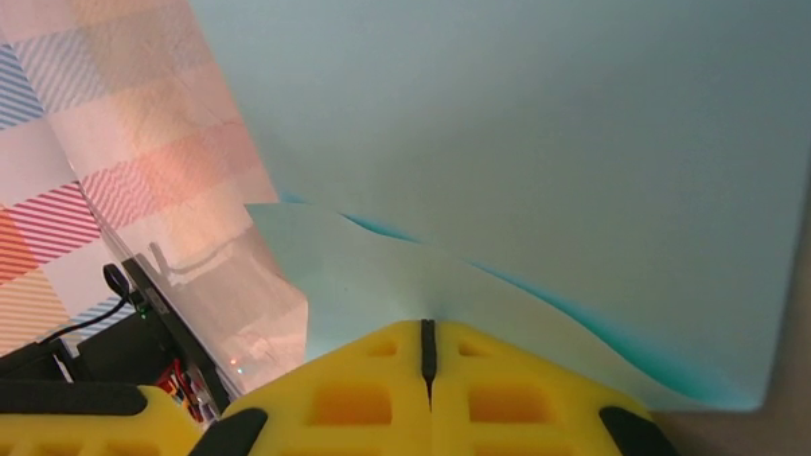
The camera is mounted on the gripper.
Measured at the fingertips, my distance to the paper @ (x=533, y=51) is 2.4in.
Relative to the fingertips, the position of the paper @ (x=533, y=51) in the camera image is higher.
